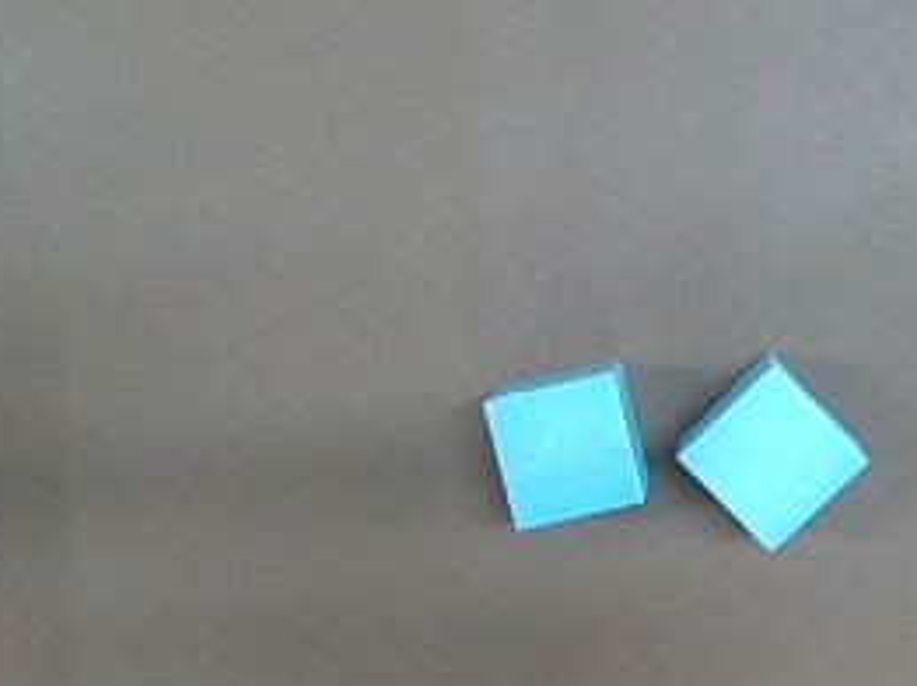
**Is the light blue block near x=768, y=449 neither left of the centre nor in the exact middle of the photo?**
yes

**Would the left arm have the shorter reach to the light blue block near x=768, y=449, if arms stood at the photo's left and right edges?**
no

